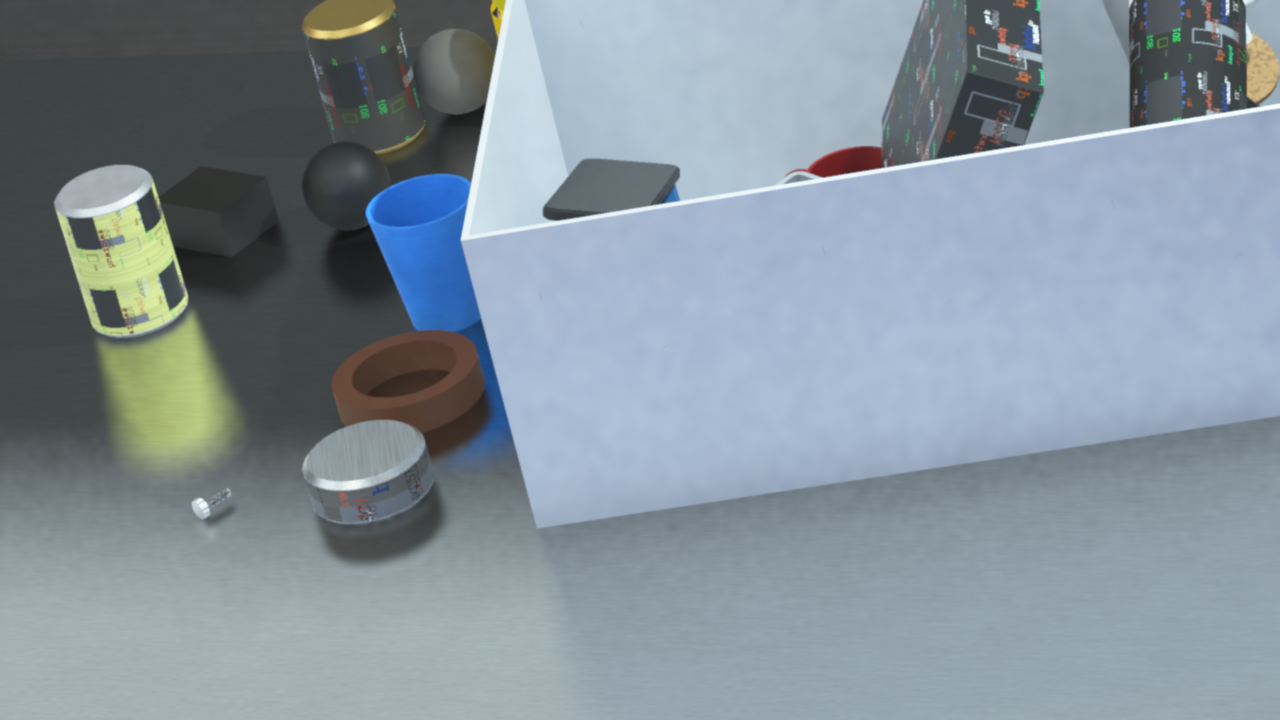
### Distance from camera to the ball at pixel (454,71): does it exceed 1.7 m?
Yes

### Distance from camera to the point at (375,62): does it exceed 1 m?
Yes

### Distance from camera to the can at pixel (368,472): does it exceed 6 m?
No

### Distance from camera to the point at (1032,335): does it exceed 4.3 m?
No

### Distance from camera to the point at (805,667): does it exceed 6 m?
No

